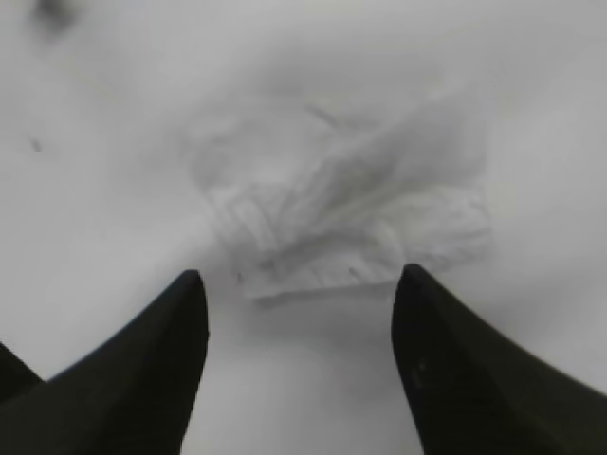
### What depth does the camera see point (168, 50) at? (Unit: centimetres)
14.1

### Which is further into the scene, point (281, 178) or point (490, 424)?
point (281, 178)

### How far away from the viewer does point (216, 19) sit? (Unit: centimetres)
13.7

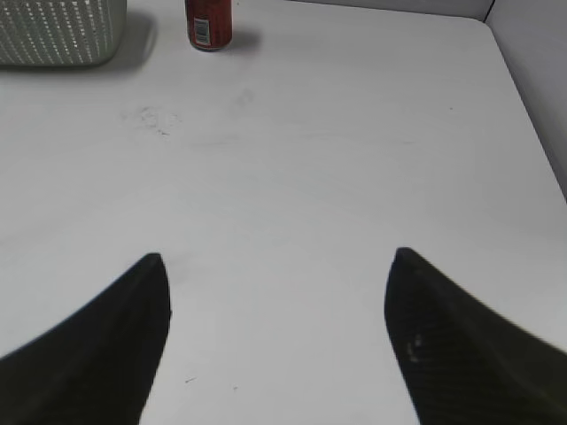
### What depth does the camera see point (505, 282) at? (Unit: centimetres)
36.9

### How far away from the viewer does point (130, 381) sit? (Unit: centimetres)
9.2

